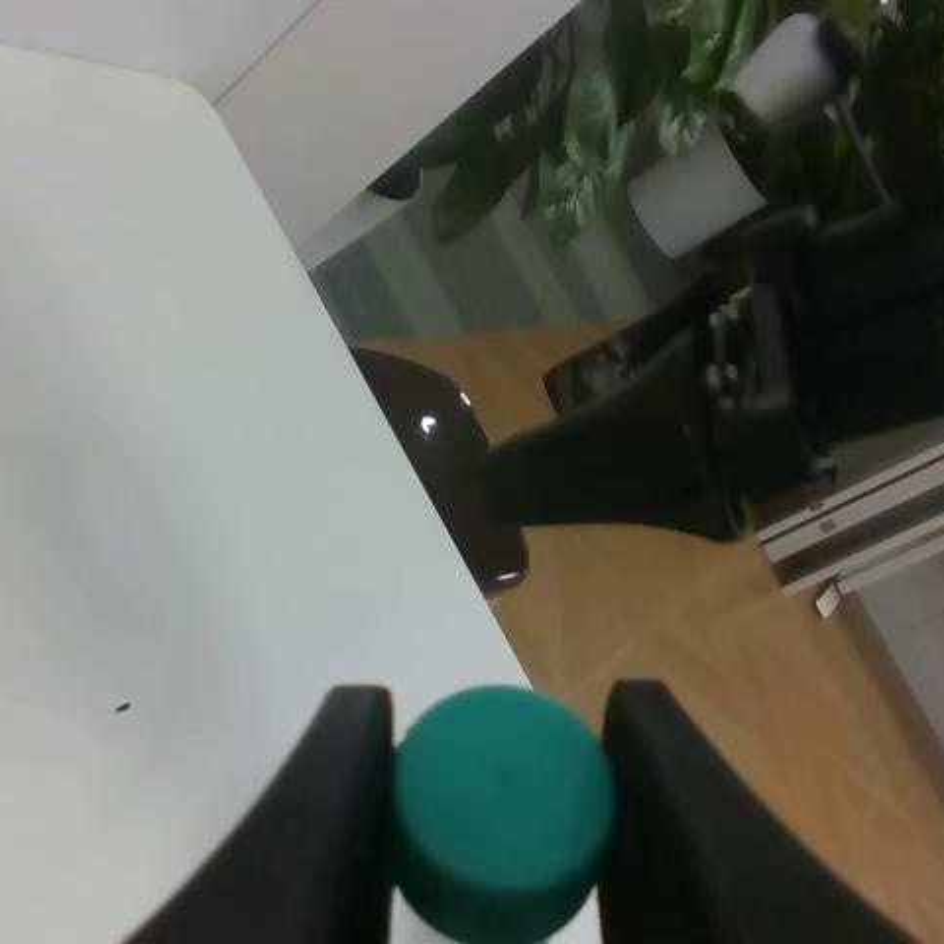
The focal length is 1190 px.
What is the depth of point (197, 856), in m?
0.44
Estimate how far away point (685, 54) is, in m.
1.53
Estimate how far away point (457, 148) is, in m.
1.69
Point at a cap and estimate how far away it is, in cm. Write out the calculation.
Pixel: (504, 797)
Edges: (396, 815), (614, 815)
Span in pixels = 614 - 396 = 218 px
True span: about 2.0 cm
Depth = focal length * true span / span in pixels = 1190 * 2.0 / 218 = 10.9 cm
